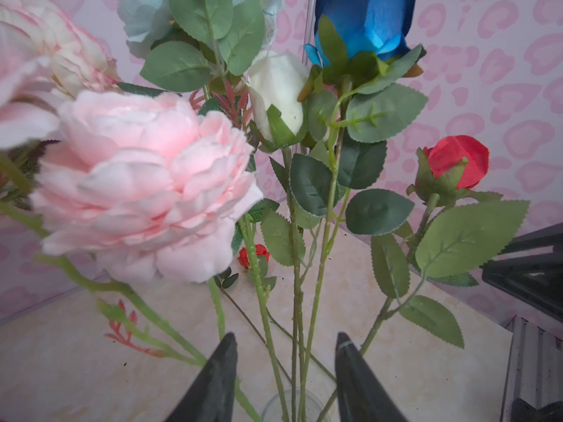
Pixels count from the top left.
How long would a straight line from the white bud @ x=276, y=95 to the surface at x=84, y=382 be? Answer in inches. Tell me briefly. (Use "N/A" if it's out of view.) About 20.1 inches.
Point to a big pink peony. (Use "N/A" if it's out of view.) x=145, y=183
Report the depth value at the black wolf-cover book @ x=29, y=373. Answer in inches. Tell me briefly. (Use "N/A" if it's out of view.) N/A
